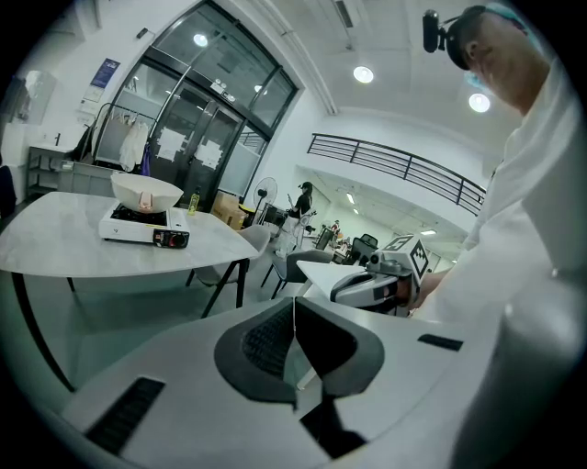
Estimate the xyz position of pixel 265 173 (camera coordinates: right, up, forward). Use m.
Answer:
(-0.758, 1.615, 3.472)

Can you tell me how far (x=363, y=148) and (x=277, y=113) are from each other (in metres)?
2.561

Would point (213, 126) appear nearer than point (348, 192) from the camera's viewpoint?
Yes

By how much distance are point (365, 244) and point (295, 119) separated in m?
3.720

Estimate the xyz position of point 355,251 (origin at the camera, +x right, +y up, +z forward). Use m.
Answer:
(1.130, -0.307, 2.424)

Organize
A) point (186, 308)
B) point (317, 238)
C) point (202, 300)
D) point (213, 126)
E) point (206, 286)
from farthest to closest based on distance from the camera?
point (317, 238)
point (213, 126)
point (206, 286)
point (202, 300)
point (186, 308)

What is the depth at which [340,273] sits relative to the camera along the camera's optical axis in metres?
1.023

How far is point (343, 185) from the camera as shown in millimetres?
4404

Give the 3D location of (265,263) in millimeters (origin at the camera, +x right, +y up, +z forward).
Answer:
(-482, -500, 2300)

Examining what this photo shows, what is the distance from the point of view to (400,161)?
275.1 cm

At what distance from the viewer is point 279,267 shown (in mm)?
1355

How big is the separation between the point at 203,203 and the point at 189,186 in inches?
19.91

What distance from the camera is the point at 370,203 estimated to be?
4365 millimetres

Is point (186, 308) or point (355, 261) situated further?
point (355, 261)

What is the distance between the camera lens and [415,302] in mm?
176

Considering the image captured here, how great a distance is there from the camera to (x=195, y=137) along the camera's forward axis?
2029 mm

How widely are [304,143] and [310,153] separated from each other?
1.259 feet

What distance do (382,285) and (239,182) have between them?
3871 millimetres

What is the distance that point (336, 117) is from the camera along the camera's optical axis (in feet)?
11.894

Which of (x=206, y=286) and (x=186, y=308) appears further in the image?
(x=206, y=286)

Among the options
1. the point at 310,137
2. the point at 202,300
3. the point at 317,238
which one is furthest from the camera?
the point at 317,238

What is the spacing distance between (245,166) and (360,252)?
338.7cm

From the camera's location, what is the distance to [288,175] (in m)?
4.145
